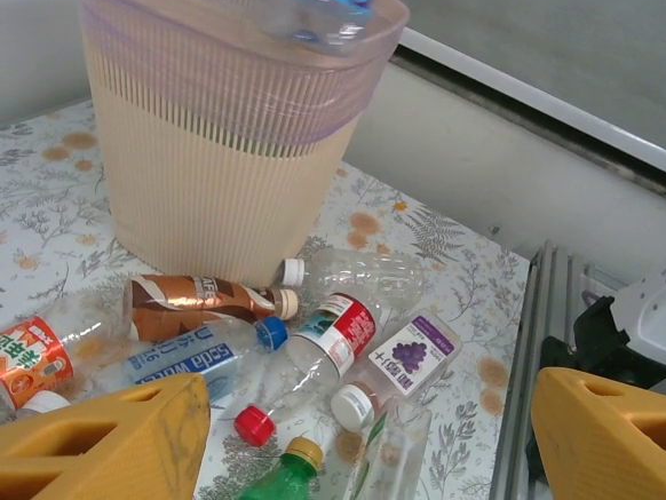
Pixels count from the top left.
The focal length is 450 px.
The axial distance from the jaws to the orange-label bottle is 181 millimeters.
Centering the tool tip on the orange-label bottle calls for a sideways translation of 243 millimeters to the left.
